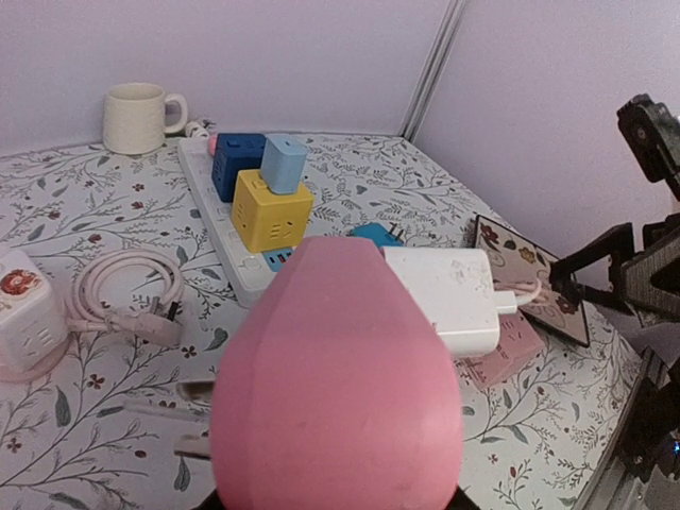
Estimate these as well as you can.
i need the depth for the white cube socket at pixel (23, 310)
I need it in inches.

6.4 inches

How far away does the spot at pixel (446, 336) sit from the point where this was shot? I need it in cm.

11.7 centimetres

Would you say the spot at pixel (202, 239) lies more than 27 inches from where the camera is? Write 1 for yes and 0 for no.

0

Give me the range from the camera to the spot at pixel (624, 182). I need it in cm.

48.8 centimetres

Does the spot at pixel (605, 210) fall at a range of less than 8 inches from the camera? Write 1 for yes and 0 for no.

0

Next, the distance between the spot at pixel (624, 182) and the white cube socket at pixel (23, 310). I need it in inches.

30.8 inches

